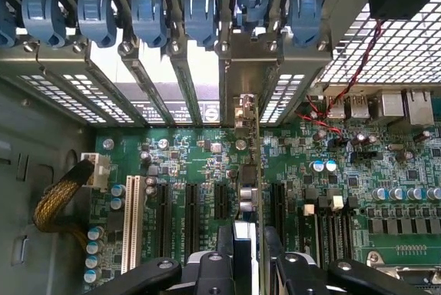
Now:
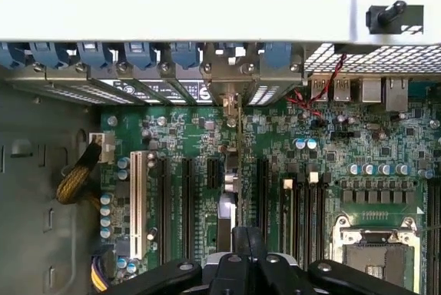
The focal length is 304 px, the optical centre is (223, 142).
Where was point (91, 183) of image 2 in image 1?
[78, 214]
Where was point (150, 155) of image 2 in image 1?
[150, 180]
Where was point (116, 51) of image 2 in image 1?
[121, 30]
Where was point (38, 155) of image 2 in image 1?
[18, 166]
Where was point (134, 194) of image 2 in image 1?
[128, 226]
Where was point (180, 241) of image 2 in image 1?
hidden
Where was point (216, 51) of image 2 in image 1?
[233, 31]
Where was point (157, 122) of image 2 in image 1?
[158, 144]
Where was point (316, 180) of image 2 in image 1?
[340, 205]
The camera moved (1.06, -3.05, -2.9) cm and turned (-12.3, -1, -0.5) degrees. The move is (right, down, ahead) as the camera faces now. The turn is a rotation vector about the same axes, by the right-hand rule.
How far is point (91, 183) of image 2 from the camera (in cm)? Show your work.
Match in image 1: (78, 214)
Lens distortion: small
Corrected for the turn = (78, 214) rotated by (12.3, 1, 0.5) degrees = (88, 146)
Disparity in y = 146 − 183 = -37 px
Pixels from centre = 146 − 142 = 4 px
Depth = (focal length × move down − pixels from centre × move ahead) ÷ disparity = (304 × (-3.05) − 4 × (-2.9)) ÷ (-37) = (-927.2 − (-11.6)) ÷ (-37) = -915.6 ÷ (-37) = 24.7 cm
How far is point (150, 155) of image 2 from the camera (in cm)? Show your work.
Match in image 1: (150, 180)
Lens distortion: small
Corrected for the turn = (150, 180) rotated by (12.3, 1, 0.5) degrees = (156, 114)
Disparity in y = 114 − 155 = -41 px
Pixels from centre = 114 − 142 = -28 px
Depth = (focal length × move down − pixels from centre × move ahead) ÷ disparity = (304 × (-3.05) − (-28) × (-2.9)) ÷ (-41) = (-927.2 − 81.2) ÷ (-41) = -1008.4 ÷ (-41) = 24.6 cm
